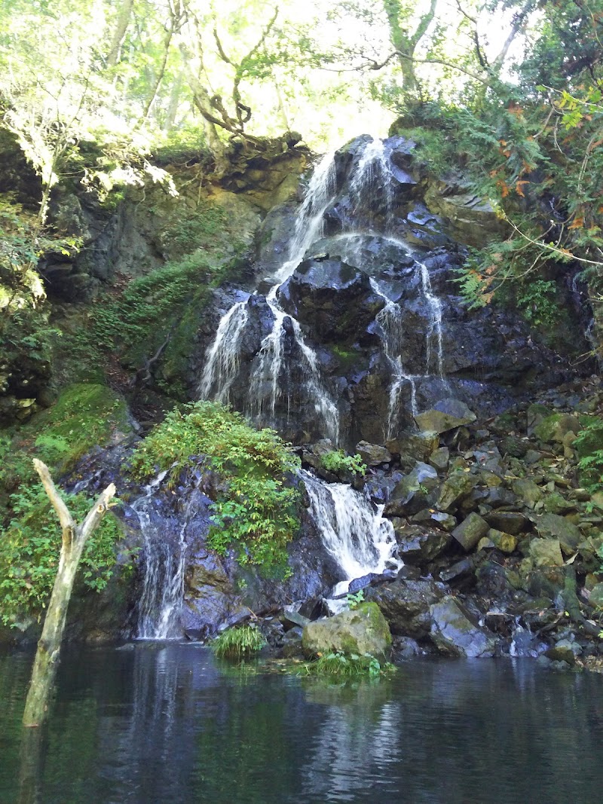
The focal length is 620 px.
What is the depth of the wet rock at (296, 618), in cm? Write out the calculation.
Endpoints: (284, 610), (309, 623)
True size ~ 39.0 cm
Apparent size = sqrt((309 - 284)**2 + (623 - 610)**2) = 28 px
Depth = focal length * true size / apparent size = 620 * 39.0 / 28 = 863.6 cm
